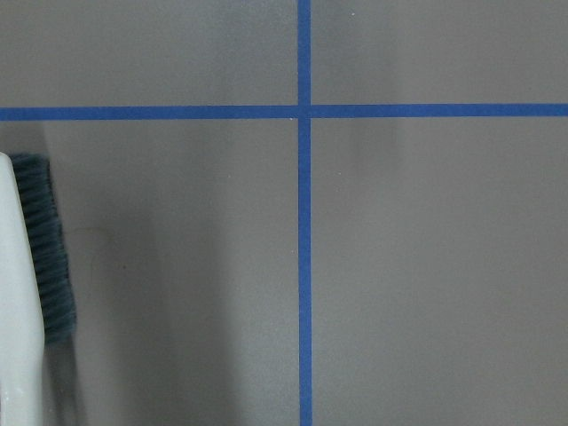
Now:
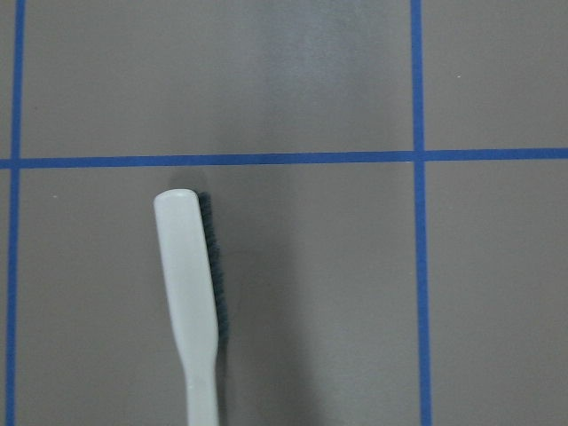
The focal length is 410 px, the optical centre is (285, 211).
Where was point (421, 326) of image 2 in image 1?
[304, 312]
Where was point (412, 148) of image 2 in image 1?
[296, 102]
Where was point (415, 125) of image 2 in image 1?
[301, 75]
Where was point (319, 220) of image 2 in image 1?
[185, 189]
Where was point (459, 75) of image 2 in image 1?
[352, 16]
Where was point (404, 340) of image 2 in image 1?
[285, 329]
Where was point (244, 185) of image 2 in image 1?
[93, 146]
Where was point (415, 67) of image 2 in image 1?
[301, 3]
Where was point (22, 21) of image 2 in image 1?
out of view
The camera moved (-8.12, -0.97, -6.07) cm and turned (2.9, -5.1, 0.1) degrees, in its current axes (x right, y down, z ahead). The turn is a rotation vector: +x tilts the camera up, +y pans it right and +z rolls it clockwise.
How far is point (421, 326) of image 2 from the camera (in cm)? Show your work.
Same point in image 1: (304, 312)
Lens distortion: small
Without the rotation = (304, 312) rotated by (-2.9, 5.1, -0.1) degrees = (342, 335)
Disparity in x = 342 - 421 = -79 px
Pixels from centre = 342 - 285 = 57 px
Depth = (focal length * move right - pixels from centre * move ahead) / disparity = (410 * (-8.12) - 57 * (-6.07)) / (-79) = (-3329.2 - (-345.99)) / (-79) = -2983.21 / (-79) = 37.8 cm
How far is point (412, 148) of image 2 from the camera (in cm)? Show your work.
Same point in image 1: (296, 102)
Lens distortion: small
Without the rotation = (296, 102) rotated by (-2.9, 5.1, -0.1) degrees = (332, 123)
Disparity in x = 332 - 412 = -80 px
Pixels from centre = 332 - 285 = 47 px
Depth = (focal length * move right - pixels from centre * move ahead) / disparity = (410 * (-8.12) - 47 * (-6.07)) / (-80) = (-3329.2 - (-285.29)) / (-80) = -3043.91 / (-80) = 38.0 cm
